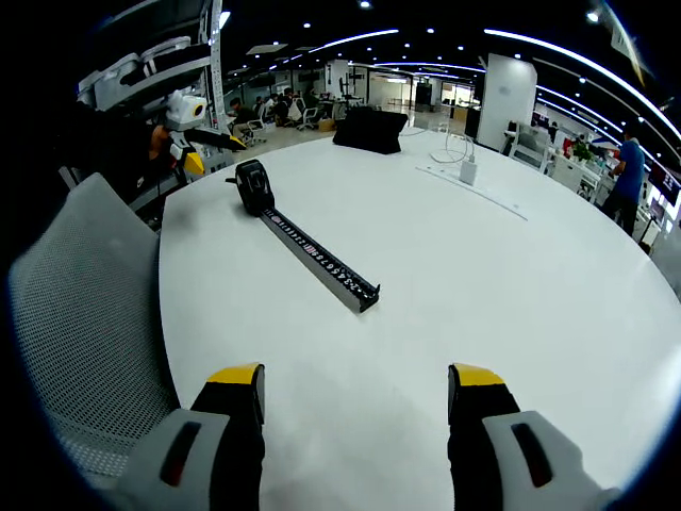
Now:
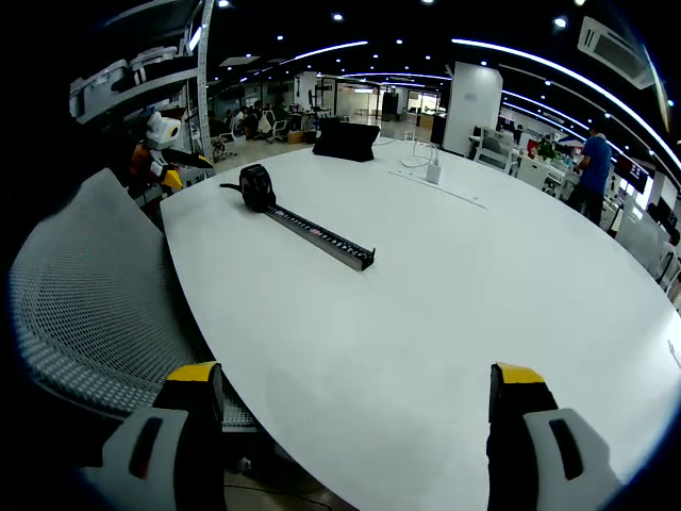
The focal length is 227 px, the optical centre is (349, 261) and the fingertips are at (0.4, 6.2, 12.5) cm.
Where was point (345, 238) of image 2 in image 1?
[344, 264]
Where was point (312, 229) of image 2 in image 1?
[307, 245]
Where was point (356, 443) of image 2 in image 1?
out of view
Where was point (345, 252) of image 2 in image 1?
[342, 285]
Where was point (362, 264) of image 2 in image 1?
[361, 304]
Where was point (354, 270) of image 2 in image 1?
[352, 311]
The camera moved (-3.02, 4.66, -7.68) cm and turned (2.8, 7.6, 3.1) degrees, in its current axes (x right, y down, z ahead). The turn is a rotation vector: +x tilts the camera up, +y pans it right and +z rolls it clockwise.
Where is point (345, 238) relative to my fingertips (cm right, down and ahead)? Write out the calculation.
Match in image 1: (344, 264)
Lens distortion: small
Corrected for the turn = (344, 264) rotated by (-2.8, -7.6, -3.1) degrees = (314, 276)
Disparity in y = 276 - 238 = 38 px
Pixels from centre = 276 - 261 = 15 px
Depth = (focal length * move down - pixels from centre * move ahead) / disparity = (227 * 4.66 - 15 * (-7.68)) / 38 = (1057.82 - (-115.2)) / 38 = 1173.02 / 38 = 30.9 cm
Right of the camera = (x - centre x) * depth / focal length = (345 - 349) * 30.9 / 227 = -0.5 cm
Down from the camera = (y - centre y) * depth / focal length = (238 - 261) * 30.9 / 227 = -3.1 cm
Offset = (right, down, depth) - fingertips = (-0.5, -3.1, 30.9) - (0.4, 6.2, 12.5) = (-0.9, -9.3, 18.4) cm
Between the fingers? no
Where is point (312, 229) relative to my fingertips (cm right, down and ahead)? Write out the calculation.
Match in image 1: (307, 245)
Lens distortion: small
Corrected for the turn = (307, 245) rotated by (-2.8, -7.6, -3.1) degrees = (274, 259)
Disparity in x = 274 - 312 = -38 px
Pixels from centre = 274 - 349 = -75 px
Depth = (focal length * move right - pixels from centre * move ahead) / disparity = (227 * (-3.02) - (-75) * (-7.68)) / (-38) = (-685.54 - 576) / (-38) = -1261.54 / (-38) = 33.2 cm
Right of the camera = (x - centre x) * depth / focal length = (312 - 349) * 33.2 / 227 = -5.4 cm
Down from the camera = (y - centre y) * depth / focal length = (229 - 261) * 33.2 / 227 = -4.7 cm
Offset = (right, down, depth) - fingertips = (-5.4, -4.7, 33.2) - (0.4, 6.2, 12.5) = (-5.8, -10.9, 20.7) cm
Between the fingers? no
